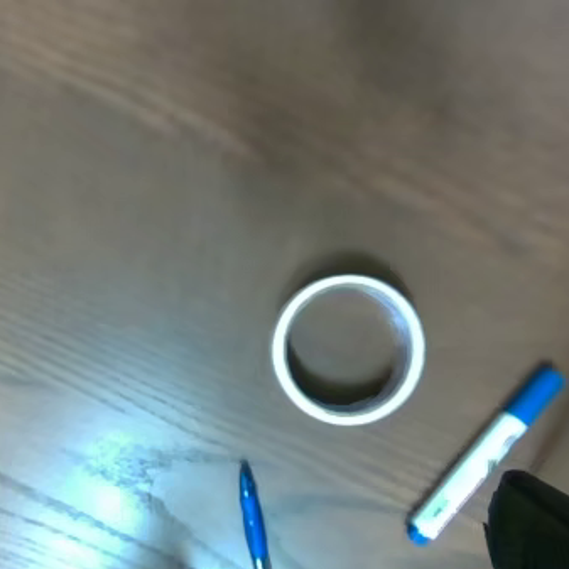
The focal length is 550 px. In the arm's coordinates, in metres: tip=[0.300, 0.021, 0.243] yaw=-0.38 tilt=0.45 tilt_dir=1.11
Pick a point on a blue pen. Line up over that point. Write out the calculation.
Blue pen: at (485, 455)
Where the gripper would land: (215, 355)
Gap right in the picture ≈ 0.171 m
Gap up in the picture ≈ -0.062 m
Picture right, in the arm's axes = (cos(yaw), sin(yaw)) = (cos(-0.38), sin(-0.38)) = (0.929, -0.371)
Picture up, in the arm's axes = (-sin(yaw), cos(yaw)) = (0.371, 0.929)
Move = gap right × picture right + gap up × picture up = 0.171 × (0.929, -0.371) + (-0.062) × (0.371, 0.929) = (0.136, -0.121) m
Goal = tip + move = (0.300, 0.021) + (0.136, -0.121) = (0.436, -0.100) m
Length of the move = √(0.136² + (-0.121)²) = 0.182 m
Lined up before moving (within 0.02 m)? 0.182 ≥ 0.02, so no
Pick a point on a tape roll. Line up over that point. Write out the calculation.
Tape roll: at (353, 414)
Where the gripper would land: (215, 355)
Gap right in the picture ≈ 0.085 m
Gap up in the picture ≈ -0.035 m
Picture right, in the arm's axes = (cos(yaw), sin(yaw)) = (cos(-0.38), sin(-0.38)) = (0.929, -0.371)
Picture up, in the arm's axes = (-sin(yaw), cos(yaw)) = (0.371, 0.929)
Move = gap right × picture right + gap up × picture up = 0.085 × (0.929, -0.371) + (-0.035) × (0.371, 0.929) = (0.066, -0.064) m
Goal = tip + move = (0.300, 0.021) + (0.066, -0.064) = (0.366, -0.043) m
Length of the move = √(0.066² + (-0.064)²) = 0.092 m
Lined up before moving (within 0.02 m)? 0.092 ≥ 0.02, so no
